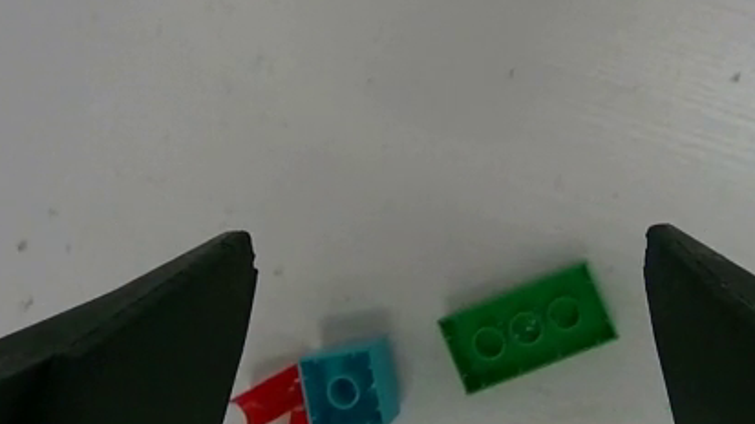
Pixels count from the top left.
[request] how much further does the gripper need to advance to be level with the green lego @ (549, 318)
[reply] Estimated 47 mm.
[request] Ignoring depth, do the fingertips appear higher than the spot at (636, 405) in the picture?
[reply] Yes.
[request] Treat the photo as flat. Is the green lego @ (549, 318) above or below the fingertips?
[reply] The green lego @ (549, 318) appears below the fingertips in the photo.
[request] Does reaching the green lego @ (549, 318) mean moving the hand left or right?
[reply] That's right.
